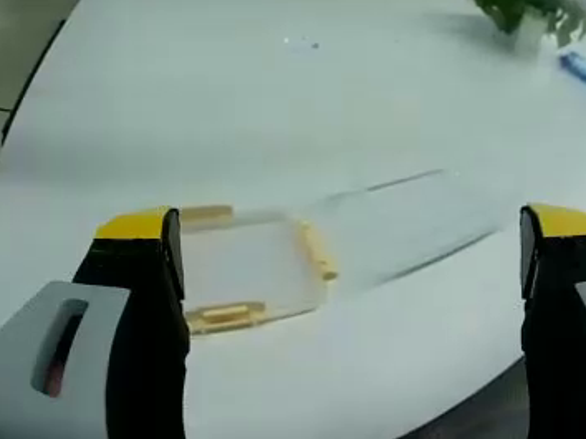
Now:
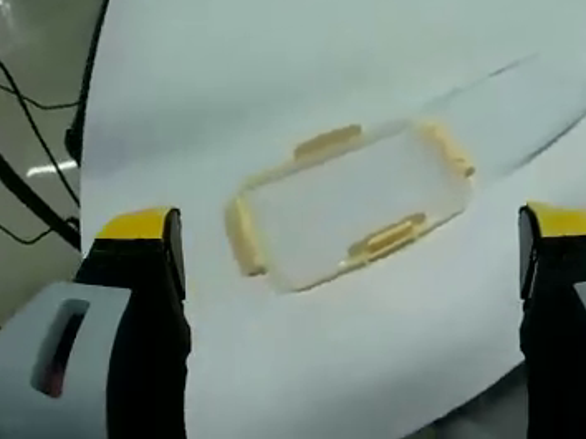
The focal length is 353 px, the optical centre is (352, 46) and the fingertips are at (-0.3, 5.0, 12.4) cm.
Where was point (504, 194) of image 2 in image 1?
[362, 305]
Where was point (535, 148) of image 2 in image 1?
[414, 263]
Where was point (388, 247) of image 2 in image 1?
[225, 324]
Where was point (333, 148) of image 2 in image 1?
[201, 222]
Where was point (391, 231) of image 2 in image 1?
[227, 310]
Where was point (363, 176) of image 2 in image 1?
[224, 254]
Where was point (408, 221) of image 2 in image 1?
[244, 305]
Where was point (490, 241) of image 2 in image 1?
[339, 342]
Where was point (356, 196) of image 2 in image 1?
[212, 271]
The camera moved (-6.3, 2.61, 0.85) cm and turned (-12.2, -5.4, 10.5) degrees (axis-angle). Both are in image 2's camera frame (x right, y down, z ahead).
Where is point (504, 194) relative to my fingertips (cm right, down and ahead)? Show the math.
Same point in image 1: (362, 305)
Lens distortion: too large to triangulate
Depth by eye ≈ 26.0 cm
Right of the camera ≈ 12.9 cm
Down from the camera ≈ 12.5 cm
From the fingertips = (right, down, depth) - fingertips = (12.9, 12.5, 26.0) - (-0.3, 5.0, 12.4) = (13.2, 7.5, 13.6) cm
If I closed now, would that point be between the fingertips? no
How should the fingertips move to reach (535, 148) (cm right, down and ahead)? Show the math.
Same point in image 1: (414, 263)
Lens distortion: too large to triangulate
Depth by eye ≈ 29.7 cm
Right of the camera ≈ 17.7 cm
Down from the camera ≈ 9.8 cm
From the fingertips = (right, down, depth) - fingertips = (17.7, 9.8, 29.7) - (-0.3, 5.0, 12.4) = (18.0, 4.8, 17.3) cm
If I closed now, would that point be between the fingertips? no
